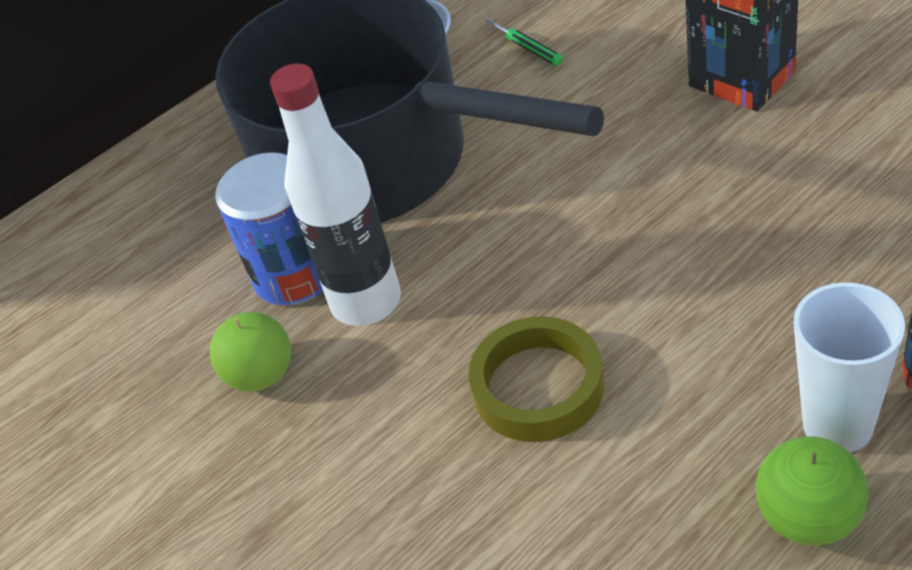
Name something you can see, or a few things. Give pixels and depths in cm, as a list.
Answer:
- pot (368, 80): 120.1 cm
- bottle (334, 206): 90.6 cm

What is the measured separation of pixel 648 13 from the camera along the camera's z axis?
1213mm

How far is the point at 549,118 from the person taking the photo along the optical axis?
3.054ft

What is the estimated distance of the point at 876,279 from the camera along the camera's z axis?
0.949 m

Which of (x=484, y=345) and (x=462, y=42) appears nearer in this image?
(x=484, y=345)

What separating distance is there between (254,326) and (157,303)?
15.3 centimetres

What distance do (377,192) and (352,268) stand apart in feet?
0.390

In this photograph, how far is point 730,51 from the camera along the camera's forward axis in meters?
1.066

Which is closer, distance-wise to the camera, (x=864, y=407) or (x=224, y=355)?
(x=864, y=407)

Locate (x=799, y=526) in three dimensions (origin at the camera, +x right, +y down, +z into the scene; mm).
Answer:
(214, 151, 777)

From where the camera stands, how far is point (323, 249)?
0.941m

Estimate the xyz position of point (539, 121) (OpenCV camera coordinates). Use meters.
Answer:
(0.062, -0.123, 0.939)

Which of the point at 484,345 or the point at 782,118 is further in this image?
the point at 782,118

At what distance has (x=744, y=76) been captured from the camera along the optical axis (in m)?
1.075

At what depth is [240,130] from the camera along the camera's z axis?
1.042 m

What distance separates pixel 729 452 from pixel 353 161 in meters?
0.339

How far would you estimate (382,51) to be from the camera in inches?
46.15

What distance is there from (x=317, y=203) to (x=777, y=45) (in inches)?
17.16
